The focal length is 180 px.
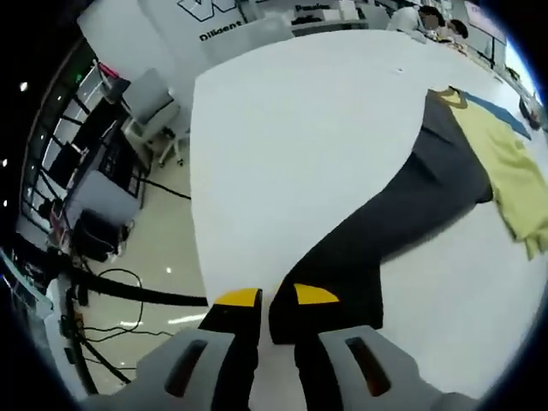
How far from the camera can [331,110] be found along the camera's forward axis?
23.0cm

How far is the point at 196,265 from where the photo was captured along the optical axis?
1024mm

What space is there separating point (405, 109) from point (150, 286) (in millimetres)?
1622

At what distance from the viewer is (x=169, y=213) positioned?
1.299 m

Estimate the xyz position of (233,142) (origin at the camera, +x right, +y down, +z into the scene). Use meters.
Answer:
(-0.066, -0.093, 0.251)

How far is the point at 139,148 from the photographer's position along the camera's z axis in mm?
1569

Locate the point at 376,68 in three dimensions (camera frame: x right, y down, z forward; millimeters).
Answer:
(219, -305, 275)

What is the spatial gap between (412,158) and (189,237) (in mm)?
1271

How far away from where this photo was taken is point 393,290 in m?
0.116

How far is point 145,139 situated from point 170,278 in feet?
4.197

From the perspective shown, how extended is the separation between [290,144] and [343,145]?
65mm

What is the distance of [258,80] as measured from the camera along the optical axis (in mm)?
350

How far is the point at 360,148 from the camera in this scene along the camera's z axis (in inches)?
7.38

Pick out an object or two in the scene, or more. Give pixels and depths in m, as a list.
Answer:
- white table (292, 145): 0.215 m
- chair (154, 111): 1.350 m
- grey sleeve (402, 214): 0.137 m

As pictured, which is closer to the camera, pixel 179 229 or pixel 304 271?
pixel 304 271

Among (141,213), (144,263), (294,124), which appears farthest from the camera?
(141,213)

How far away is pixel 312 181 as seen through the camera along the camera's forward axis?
18.5cm

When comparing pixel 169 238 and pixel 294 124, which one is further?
pixel 169 238
